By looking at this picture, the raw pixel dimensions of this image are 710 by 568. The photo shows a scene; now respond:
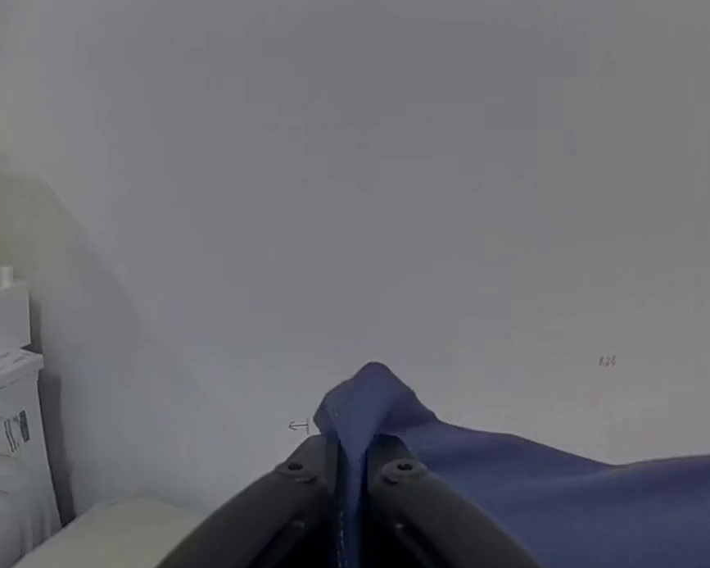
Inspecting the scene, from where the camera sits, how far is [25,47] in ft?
2.989

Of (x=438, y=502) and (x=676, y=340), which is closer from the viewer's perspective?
(x=438, y=502)

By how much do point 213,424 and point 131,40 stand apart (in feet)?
2.958

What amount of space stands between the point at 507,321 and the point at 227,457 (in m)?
0.687

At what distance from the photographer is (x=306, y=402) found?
970 millimetres

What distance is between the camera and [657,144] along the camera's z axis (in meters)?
0.836

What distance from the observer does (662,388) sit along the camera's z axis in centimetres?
90.8

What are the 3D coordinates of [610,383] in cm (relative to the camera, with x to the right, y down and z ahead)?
(55.8, 23.1, 91.5)

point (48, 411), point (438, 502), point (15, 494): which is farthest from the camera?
point (48, 411)

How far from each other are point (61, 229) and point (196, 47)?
1.754ft

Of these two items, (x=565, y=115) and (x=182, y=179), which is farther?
(x=182, y=179)

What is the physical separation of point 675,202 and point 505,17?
0.544m

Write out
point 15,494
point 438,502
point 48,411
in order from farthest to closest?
1. point 48,411
2. point 15,494
3. point 438,502

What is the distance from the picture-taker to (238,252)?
93.9 cm

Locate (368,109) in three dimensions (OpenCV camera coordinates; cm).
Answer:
(2.8, -34.6, 87.8)

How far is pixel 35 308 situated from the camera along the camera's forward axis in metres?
1.000

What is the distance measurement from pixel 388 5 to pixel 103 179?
0.739 m

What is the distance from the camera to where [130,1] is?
879 millimetres

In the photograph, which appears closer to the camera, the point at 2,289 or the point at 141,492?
the point at 2,289

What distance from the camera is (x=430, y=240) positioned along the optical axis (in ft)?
2.968

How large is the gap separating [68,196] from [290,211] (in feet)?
1.822

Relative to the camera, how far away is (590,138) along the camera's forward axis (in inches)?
33.40

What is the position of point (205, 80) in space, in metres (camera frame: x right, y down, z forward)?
(-0.321, -0.429, 0.895)
